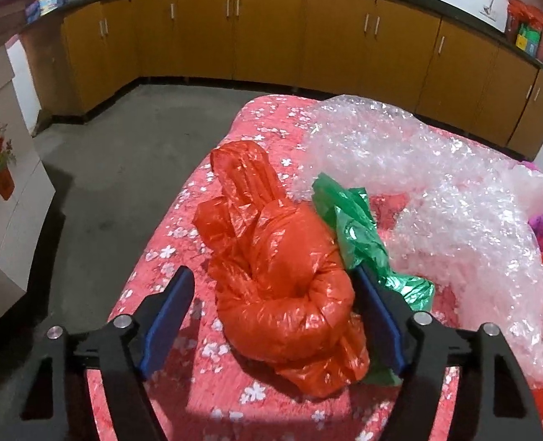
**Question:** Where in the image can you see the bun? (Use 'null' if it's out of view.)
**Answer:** null

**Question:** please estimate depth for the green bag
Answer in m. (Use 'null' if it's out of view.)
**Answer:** 0.102 m

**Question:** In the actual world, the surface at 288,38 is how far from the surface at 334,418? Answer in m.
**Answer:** 1.496 m

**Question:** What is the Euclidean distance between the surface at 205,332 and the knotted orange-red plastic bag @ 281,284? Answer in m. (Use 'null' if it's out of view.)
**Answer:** 0.060 m

